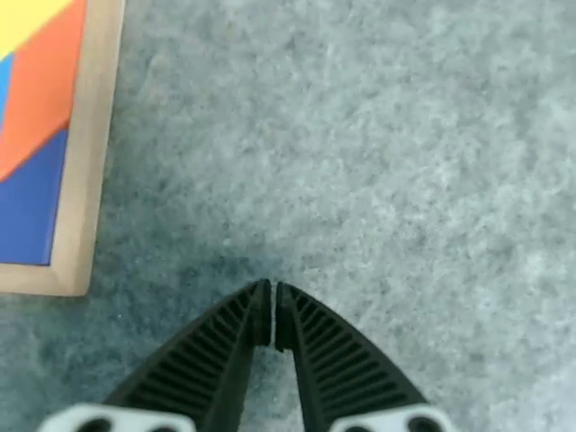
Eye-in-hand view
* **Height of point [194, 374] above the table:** 4.9 centimetres
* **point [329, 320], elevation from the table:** 2.6 centimetres
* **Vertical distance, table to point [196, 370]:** 4.6 centimetres
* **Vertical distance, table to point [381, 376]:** 4.2 centimetres
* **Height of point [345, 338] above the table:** 3.2 centimetres
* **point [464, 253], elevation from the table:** 0.0 centimetres
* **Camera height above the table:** 13.6 centimetres
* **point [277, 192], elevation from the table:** 0.0 centimetres
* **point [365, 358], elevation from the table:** 3.7 centimetres
